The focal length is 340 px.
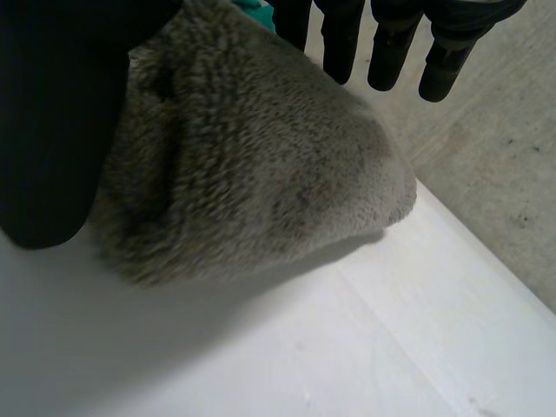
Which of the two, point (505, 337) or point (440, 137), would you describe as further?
point (440, 137)

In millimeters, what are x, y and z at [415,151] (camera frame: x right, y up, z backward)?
(276, 106, -670)

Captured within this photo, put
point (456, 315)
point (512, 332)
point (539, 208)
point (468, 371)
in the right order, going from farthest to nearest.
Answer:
point (539, 208), point (512, 332), point (456, 315), point (468, 371)

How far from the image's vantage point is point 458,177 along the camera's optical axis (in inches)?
24.88

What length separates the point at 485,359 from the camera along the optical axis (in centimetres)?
22.1

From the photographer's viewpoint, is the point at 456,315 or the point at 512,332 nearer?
the point at 456,315

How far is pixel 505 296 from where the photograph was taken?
395mm

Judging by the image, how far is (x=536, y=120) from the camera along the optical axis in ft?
1.848

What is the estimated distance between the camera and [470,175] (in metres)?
0.620

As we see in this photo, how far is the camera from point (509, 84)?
581 mm

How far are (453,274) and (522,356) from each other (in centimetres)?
7.9

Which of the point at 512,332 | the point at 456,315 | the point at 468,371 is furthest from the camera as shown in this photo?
the point at 512,332

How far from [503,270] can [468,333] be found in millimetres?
384

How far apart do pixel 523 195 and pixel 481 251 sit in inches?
5.60

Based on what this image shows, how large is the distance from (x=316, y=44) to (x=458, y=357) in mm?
727

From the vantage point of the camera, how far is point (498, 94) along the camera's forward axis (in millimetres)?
590

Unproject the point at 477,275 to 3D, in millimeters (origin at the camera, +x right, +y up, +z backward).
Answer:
(225, -78, -377)

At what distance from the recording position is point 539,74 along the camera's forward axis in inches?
21.94

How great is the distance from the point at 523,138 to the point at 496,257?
0.210m

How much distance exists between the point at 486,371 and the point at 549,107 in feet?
1.761

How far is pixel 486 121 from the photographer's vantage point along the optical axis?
602mm

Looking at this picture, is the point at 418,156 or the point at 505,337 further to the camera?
the point at 418,156

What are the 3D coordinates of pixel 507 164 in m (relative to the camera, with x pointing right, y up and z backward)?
(0.404, 0.071, -0.589)
